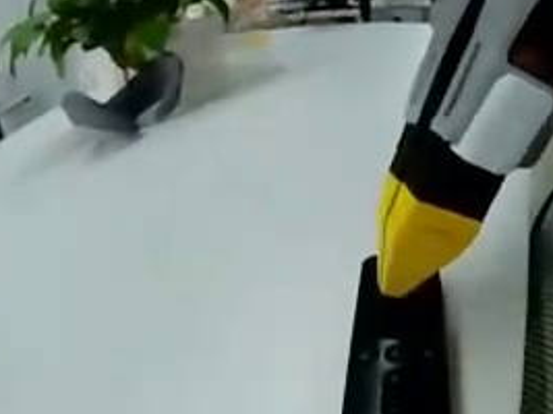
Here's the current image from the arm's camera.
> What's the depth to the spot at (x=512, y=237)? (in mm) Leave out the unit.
232
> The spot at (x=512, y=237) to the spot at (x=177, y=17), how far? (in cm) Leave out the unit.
55.4
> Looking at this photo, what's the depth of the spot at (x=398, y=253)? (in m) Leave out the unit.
0.155
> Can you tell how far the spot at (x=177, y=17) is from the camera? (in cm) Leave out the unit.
59.5
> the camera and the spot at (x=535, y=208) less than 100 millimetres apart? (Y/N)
N
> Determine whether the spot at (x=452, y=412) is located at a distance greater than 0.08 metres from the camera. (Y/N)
Y
